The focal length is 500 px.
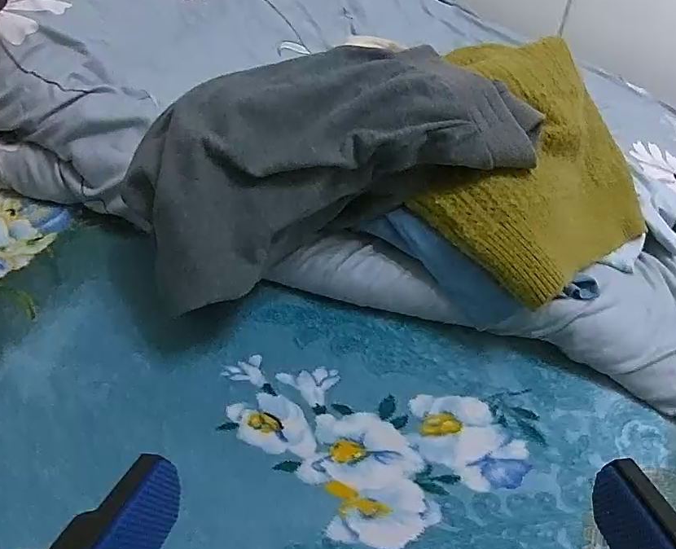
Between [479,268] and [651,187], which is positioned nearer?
[479,268]

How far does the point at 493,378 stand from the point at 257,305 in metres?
0.21

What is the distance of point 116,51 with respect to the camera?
583 mm

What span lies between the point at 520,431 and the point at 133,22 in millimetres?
705

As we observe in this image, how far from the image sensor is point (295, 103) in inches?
14.26

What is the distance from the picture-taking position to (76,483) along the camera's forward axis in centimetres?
29.6

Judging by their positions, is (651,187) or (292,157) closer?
(292,157)

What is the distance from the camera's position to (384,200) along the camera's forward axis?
16.23 inches

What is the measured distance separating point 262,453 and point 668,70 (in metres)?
1.58

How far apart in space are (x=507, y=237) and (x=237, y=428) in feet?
0.81

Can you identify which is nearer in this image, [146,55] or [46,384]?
[46,384]

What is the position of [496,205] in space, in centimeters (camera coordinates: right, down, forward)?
(12.3, -5.5, 37.6)

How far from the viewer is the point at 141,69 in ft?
1.98

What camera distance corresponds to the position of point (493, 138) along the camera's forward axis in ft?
1.21

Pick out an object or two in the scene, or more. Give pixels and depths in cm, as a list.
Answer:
- light blue garment [454, 267]: 39.3 cm
- olive-green knit sweater [544, 178]: 40.7 cm
- teal floral blanket [129, 391]: 36.1 cm
- grey garment [291, 163]: 35.2 cm

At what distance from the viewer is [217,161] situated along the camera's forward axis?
13.35 inches

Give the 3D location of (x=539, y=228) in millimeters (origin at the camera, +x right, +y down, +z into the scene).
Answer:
(158, -38, 373)

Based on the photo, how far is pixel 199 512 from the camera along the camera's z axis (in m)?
0.29
